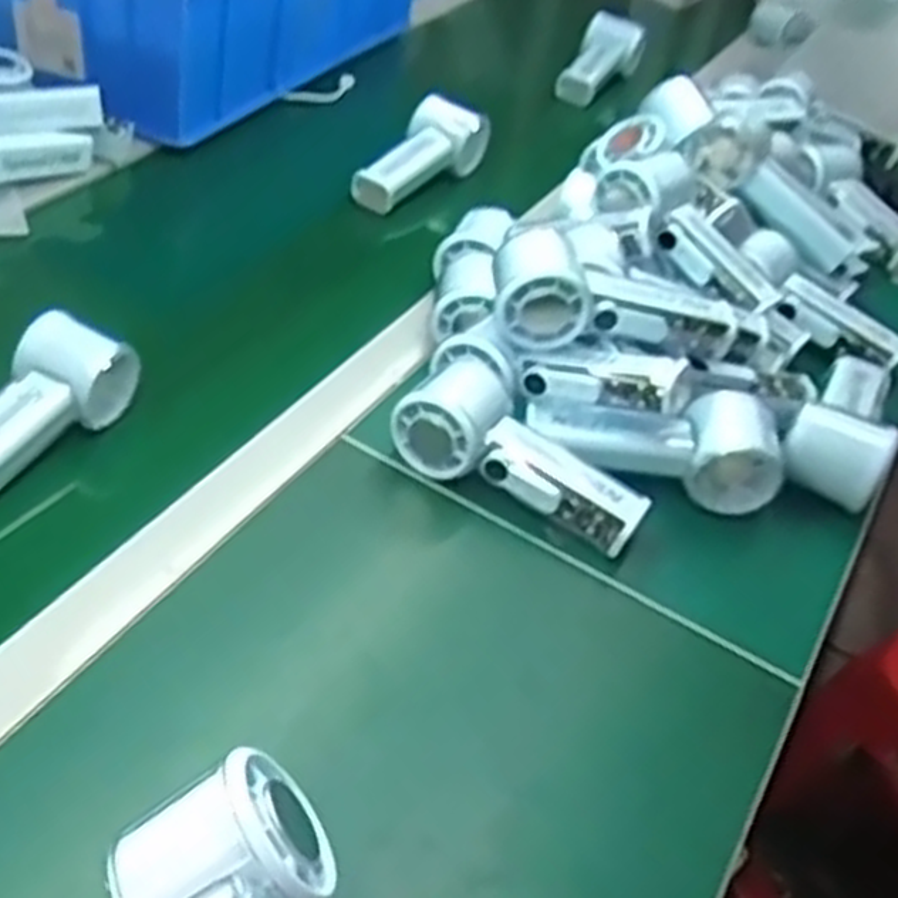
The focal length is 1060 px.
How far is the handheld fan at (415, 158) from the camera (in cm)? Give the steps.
Endpoints: (470, 109), (375, 212)
Actual size ≈ 12.2 cm
Size in the image = √((470 − 375)² + (212 − 109)²) = 140 px
Distance from the camera = focal length × actual size ÷ size in the image = 1060 × 12.2 ÷ 140 = 92.4 cm
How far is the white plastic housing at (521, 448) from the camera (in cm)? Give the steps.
Endpoints: (416, 389), (617, 556)
Actual size ≈ 15.5 cm
Size in the image = √((617 − 416)² + (556 − 389)²) = 261 px
Distance from the camera = focal length × actual size ÷ size in the image = 1060 × 15.5 ÷ 261 = 63.0 cm
